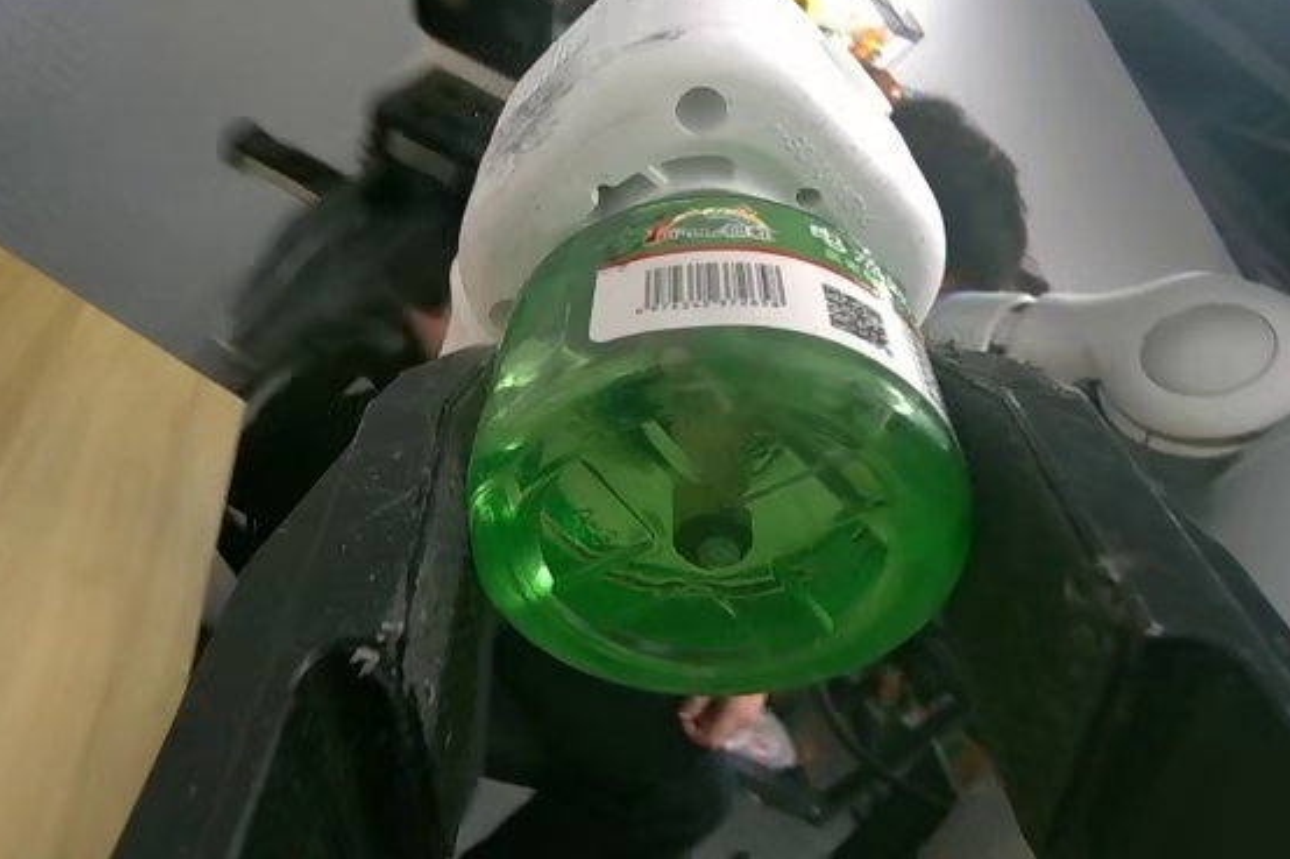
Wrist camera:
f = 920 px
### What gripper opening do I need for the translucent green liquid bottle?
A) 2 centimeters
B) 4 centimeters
B)

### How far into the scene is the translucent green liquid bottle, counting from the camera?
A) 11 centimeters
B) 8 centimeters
B)

